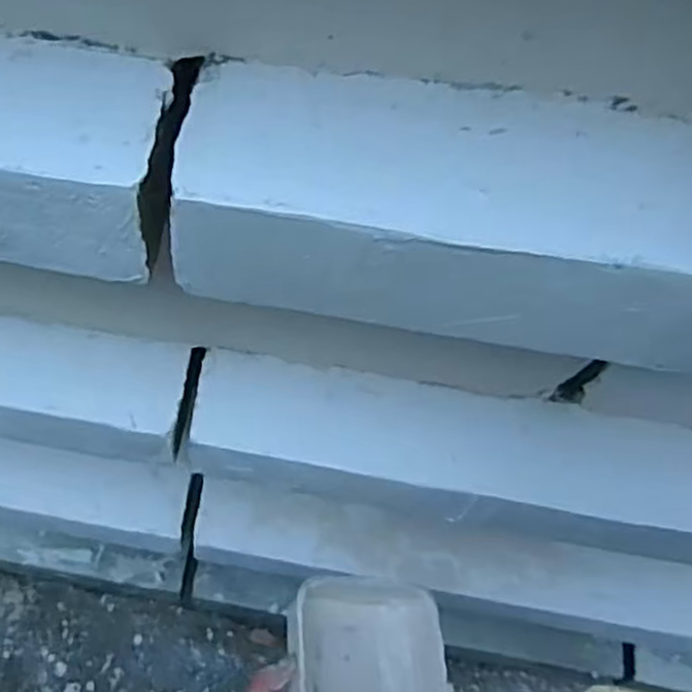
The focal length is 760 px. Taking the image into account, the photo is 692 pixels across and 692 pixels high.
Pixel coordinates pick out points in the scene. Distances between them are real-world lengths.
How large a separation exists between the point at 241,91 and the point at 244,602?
0.84 m

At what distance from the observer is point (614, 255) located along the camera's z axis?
34.9cm

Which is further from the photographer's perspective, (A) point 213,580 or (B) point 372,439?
(A) point 213,580

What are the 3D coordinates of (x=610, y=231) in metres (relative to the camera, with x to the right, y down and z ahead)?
(0.108, -0.047, 0.355)

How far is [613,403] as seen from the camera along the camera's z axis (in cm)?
64.6

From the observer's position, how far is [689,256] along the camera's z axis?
0.36 metres

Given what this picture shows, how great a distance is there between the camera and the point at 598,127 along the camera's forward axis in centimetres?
38.1

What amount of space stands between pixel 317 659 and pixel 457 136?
0.38 m

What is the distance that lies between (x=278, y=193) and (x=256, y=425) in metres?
0.28

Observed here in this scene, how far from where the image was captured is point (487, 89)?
1.266ft

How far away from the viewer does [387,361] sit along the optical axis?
63.1cm

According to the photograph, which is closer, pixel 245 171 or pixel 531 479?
pixel 245 171

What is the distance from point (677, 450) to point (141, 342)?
0.42 meters

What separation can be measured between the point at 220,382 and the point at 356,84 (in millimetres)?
288

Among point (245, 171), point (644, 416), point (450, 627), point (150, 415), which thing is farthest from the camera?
point (450, 627)

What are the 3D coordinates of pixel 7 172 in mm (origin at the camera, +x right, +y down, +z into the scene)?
(-152, -78, 327)

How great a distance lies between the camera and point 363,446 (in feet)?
1.96

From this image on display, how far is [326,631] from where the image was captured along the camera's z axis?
563 millimetres

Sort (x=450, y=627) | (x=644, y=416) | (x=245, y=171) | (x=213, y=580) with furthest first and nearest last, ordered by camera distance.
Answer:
(x=450, y=627) > (x=213, y=580) > (x=644, y=416) > (x=245, y=171)

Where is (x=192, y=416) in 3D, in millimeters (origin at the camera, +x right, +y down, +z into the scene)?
(-121, 55, 581)

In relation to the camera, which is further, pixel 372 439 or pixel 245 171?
pixel 372 439

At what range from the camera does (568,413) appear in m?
0.64

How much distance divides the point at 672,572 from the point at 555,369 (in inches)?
14.52
